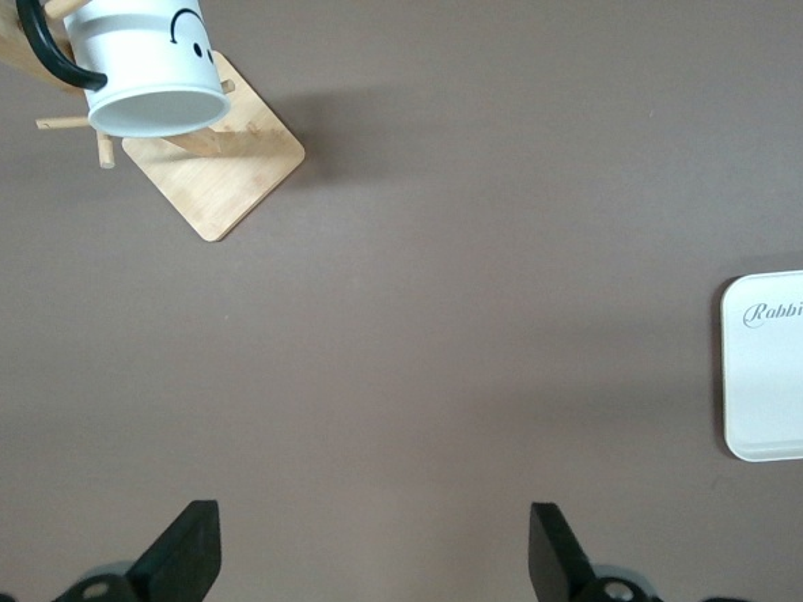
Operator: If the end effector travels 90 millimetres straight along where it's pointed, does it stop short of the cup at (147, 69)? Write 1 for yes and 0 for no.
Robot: 1
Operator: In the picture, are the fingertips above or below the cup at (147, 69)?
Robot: Below
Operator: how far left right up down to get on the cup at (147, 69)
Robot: Left: 155 millimetres, then up: 213 millimetres
